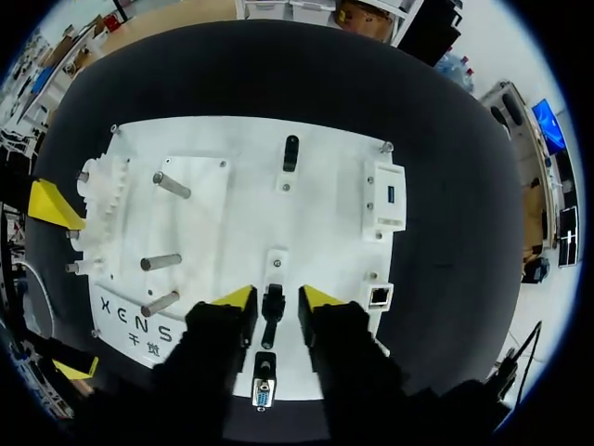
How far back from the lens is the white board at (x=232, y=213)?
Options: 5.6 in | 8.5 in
5.6 in
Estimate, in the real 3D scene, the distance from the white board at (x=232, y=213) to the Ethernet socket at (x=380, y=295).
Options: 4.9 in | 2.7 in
4.9 in
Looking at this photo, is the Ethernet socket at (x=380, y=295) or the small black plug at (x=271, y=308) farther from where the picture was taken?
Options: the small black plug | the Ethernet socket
the Ethernet socket
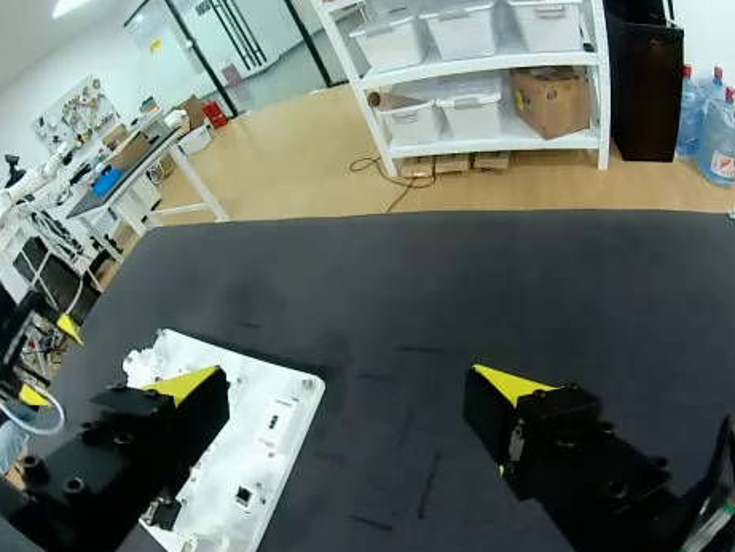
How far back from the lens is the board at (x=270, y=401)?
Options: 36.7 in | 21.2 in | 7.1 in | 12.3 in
12.3 in
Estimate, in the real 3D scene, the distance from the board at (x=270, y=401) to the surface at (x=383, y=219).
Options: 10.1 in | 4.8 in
10.1 in
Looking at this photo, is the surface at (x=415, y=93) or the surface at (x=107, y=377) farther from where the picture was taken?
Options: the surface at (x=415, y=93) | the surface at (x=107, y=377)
the surface at (x=415, y=93)
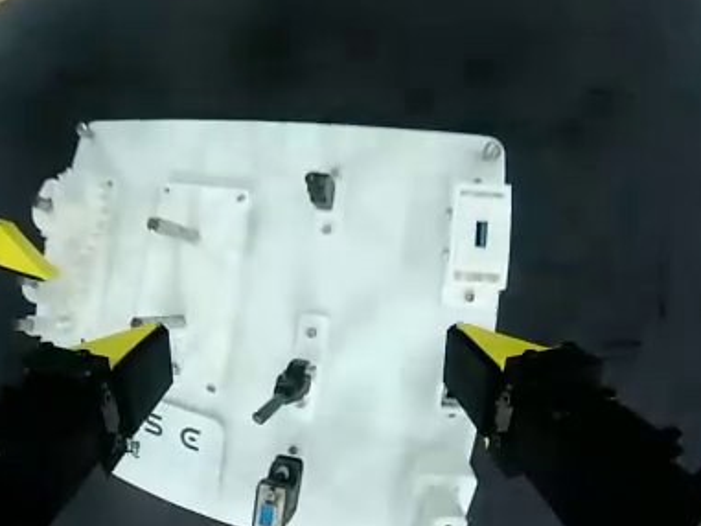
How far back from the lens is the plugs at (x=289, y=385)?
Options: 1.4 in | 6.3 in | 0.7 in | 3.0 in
6.3 in
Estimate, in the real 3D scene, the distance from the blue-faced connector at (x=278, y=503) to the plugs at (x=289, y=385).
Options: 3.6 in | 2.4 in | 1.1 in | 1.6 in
2.4 in
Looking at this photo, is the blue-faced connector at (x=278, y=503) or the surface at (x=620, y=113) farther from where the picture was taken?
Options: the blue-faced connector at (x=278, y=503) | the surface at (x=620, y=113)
the surface at (x=620, y=113)
